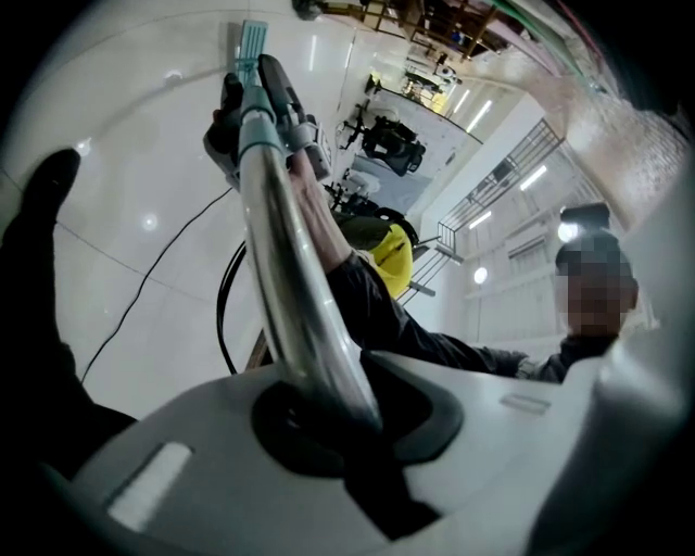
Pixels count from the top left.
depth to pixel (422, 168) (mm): 2773
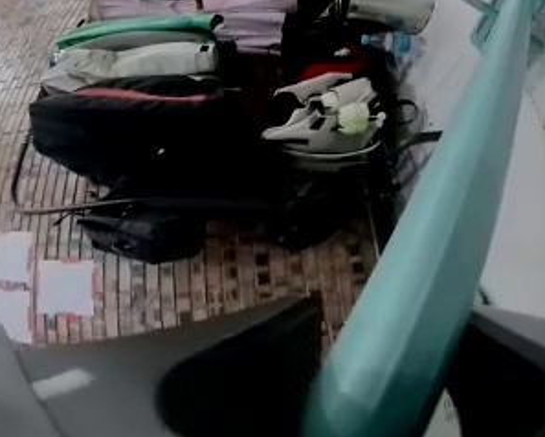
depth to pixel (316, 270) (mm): 1048
